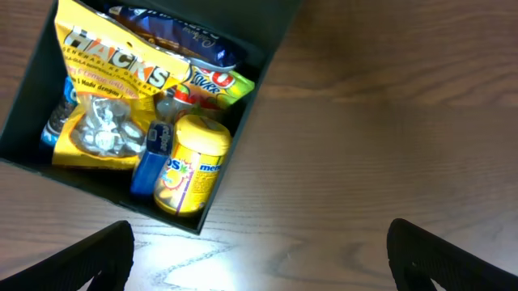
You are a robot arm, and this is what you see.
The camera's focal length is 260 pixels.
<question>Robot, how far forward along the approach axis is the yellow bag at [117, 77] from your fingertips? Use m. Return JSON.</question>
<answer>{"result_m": 0.172}</answer>
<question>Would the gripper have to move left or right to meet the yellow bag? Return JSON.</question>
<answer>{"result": "left"}</answer>
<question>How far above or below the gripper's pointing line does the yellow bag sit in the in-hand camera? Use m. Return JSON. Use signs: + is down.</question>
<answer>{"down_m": -0.028}</answer>
